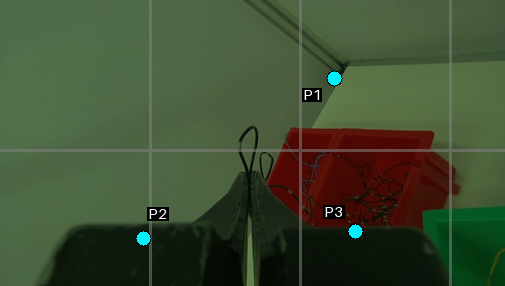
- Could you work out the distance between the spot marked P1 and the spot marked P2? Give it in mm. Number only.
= 622
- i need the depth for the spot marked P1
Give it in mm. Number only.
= 594
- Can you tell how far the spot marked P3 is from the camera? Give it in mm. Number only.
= 32
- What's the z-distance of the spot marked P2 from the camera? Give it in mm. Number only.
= 32
